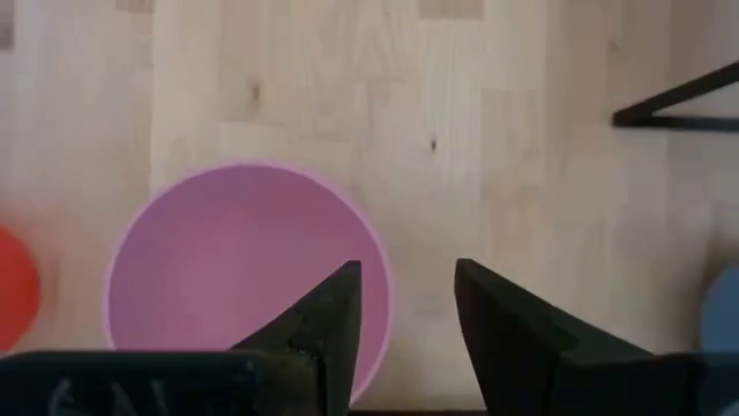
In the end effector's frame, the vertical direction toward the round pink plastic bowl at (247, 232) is down.
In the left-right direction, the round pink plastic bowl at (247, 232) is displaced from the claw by 0.094 metres to the left.
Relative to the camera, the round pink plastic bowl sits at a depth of 0.257 metres.
